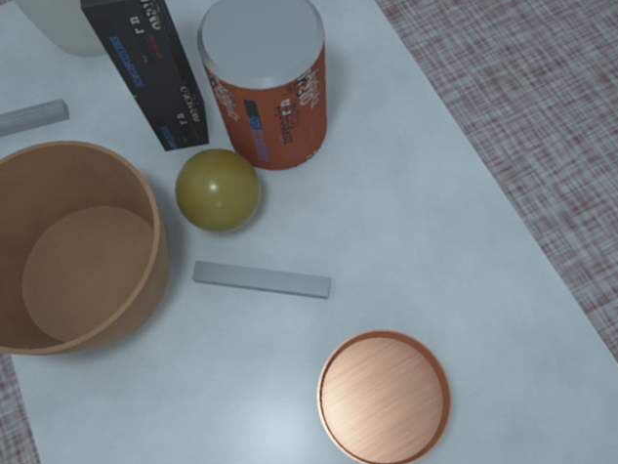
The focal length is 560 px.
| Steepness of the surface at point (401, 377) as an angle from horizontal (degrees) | 0 deg |
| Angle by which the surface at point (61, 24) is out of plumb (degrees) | 3 deg |
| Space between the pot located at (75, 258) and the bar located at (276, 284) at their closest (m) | 0.016 m |
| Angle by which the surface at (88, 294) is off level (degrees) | 0 deg |
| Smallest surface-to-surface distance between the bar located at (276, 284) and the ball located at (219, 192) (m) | 0.020 m |
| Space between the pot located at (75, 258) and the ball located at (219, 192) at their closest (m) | 0.014 m |
